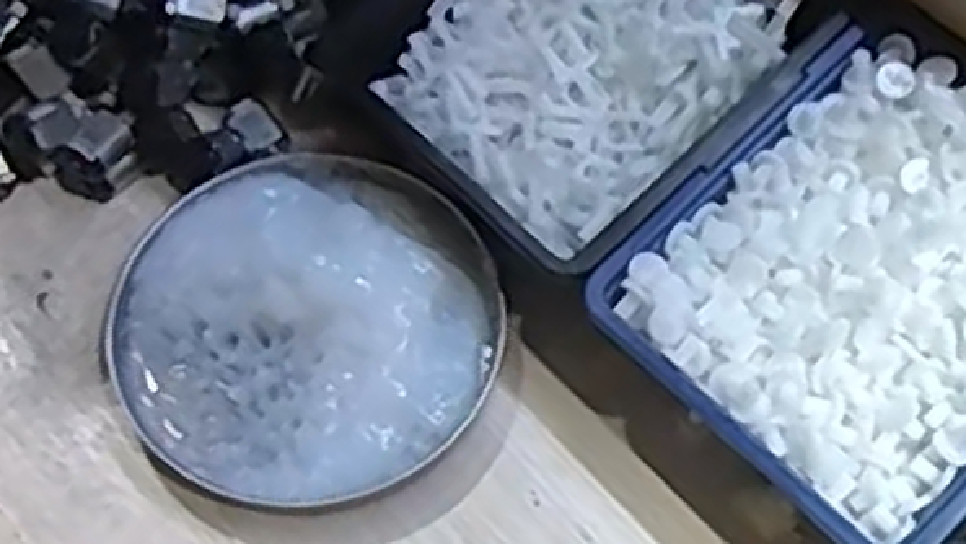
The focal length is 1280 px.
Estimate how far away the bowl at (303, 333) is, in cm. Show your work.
Edges: (100, 333), (507, 333)
True size: about 15.3 cm
Apparent size = 507 - 100 = 407 px
Depth = focal length * true size / apparent size = 1280 * 15.3 / 407 = 48.1 cm
